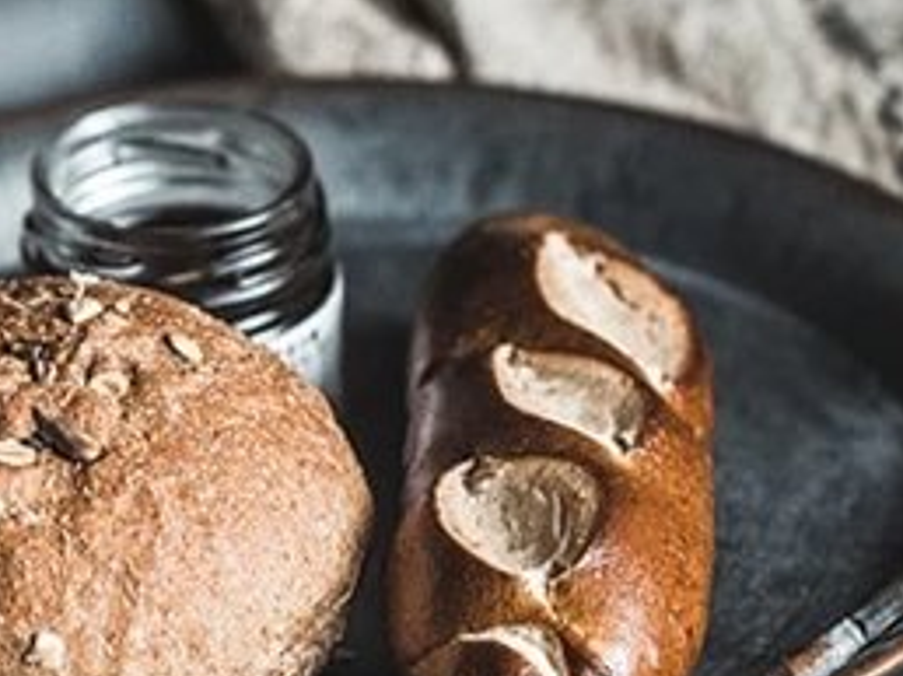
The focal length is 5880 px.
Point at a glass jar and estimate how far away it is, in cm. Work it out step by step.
Pixel: (197, 218)
Edge pixels: (43, 145), (341, 295)
Size in pixels = sqrt((341 - 43)^2 + (295 - 145)^2) = 334 px
Actual size ≈ 6.1 cm
Depth = focal length * actual size / size in pixels = 5880 * 6.1 / 334 = 107.4 cm
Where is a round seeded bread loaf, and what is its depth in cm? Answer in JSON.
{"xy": [26, 520], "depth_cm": 95.1}
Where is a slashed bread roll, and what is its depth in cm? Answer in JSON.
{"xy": [554, 495], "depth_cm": 97.6}
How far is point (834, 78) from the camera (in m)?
1.178
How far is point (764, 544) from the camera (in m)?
1.033
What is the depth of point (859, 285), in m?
1.099
